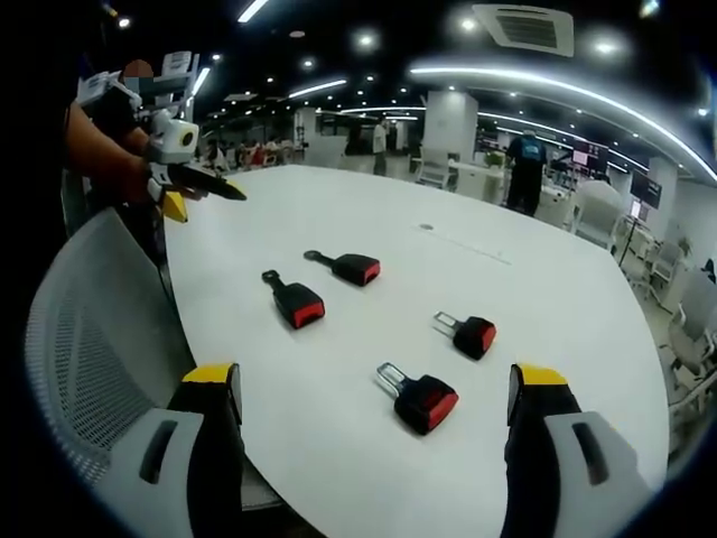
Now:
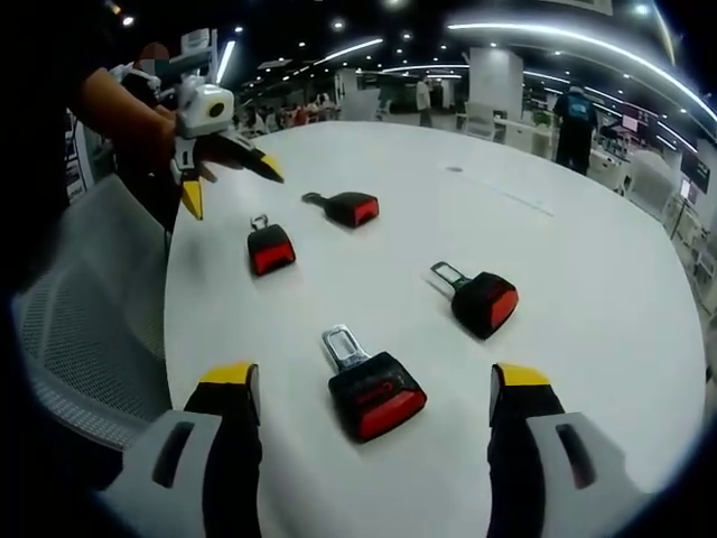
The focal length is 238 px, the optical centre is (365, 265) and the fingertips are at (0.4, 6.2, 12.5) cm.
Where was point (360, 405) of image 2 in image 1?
[425, 408]
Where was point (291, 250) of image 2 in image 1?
[323, 307]
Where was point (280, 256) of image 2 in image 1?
[312, 312]
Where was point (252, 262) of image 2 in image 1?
[290, 318]
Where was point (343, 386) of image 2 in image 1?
[410, 398]
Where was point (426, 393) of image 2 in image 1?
[457, 395]
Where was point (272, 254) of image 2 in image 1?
[307, 311]
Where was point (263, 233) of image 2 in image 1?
[290, 291]
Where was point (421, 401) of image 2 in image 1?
[456, 400]
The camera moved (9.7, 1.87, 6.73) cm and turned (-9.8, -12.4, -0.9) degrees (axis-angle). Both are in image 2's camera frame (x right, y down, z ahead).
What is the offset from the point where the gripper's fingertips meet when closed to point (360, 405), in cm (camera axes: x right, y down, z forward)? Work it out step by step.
Same point in image 1: (425, 408)
Lens distortion: too large to triangulate
Depth ≈ 12.3 cm
Right of the camera ≈ -0.3 cm
Down from the camera ≈ 8.2 cm
From the fingertips = (right, down, depth) - fingertips = (-0.3, 8.2, 12.3) - (0.4, 6.2, 12.5) = (-0.7, 2.0, -0.2) cm
Between the fingers? no
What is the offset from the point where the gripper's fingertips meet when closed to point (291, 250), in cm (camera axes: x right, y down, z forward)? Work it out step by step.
Same point in image 1: (323, 307)
Lens distortion: small
With the camera's turn undone = (323, 307) rotated by (9.8, 12.4, 0.9) degrees = (375, 265)
Parallax in x = 375 - 291 = 84 px
Pixels from centre = 375 - 365 = 10 px
Depth = (focal length × move right - pixels from centre × move ahead) / parallax = (238 × 9.7 - 10 × 6.73) / 84 = (2308.6 - 67.3) / 84 = 2241.3 / 84 = 26.7 cm
Right of the camera ≈ -8.6 cm
Down from the camera ≈ -1.8 cm
From the fingertips = (right, down, depth) - fingertips = (-8.6, -1.8, 26.7) - (0.4, 6.2, 12.5) = (-9.0, -8.0, 14.2) cm
Between the fingers? no
